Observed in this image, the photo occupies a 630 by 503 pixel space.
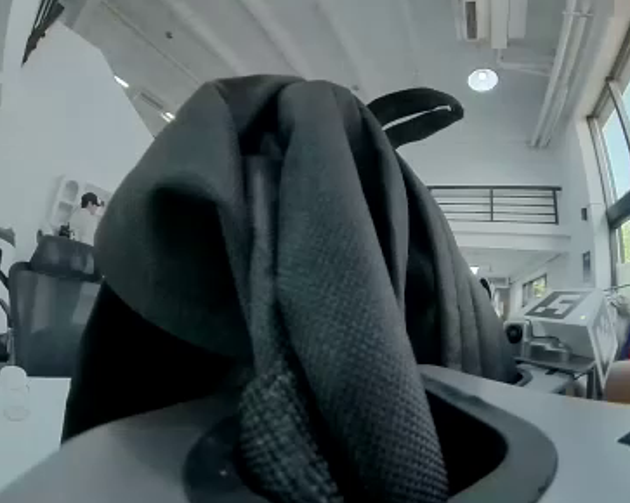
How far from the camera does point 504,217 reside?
161.49 inches

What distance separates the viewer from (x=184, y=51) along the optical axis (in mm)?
5090

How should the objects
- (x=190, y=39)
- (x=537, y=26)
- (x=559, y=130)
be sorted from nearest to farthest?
(x=537, y=26) → (x=559, y=130) → (x=190, y=39)

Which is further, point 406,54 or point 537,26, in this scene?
point 406,54

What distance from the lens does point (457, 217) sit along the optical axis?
4598 millimetres

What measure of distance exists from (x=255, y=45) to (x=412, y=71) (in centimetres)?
356.5

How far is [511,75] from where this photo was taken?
10.626 feet

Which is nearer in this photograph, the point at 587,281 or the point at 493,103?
the point at 587,281

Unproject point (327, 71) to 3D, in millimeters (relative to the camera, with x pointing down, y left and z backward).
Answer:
(-4228, -170, -5410)

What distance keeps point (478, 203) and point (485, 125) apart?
75.40 inches

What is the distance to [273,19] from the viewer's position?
4.279 meters

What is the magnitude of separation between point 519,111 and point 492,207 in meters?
2.186

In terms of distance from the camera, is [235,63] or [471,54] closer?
[471,54]

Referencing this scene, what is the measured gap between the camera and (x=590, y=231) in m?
2.437

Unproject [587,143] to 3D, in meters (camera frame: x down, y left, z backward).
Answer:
(-1.685, -4.151, -2.540)

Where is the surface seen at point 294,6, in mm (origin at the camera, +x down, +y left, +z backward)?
(-4707, 584, -3923)

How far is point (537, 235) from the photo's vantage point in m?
3.593

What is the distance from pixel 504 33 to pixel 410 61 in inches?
91.73

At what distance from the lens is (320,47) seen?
4.798m

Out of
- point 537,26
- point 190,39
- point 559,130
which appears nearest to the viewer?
point 537,26

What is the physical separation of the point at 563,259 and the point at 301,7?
22.648ft

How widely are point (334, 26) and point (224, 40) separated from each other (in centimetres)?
257.7

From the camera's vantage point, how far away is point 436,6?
2.990 m
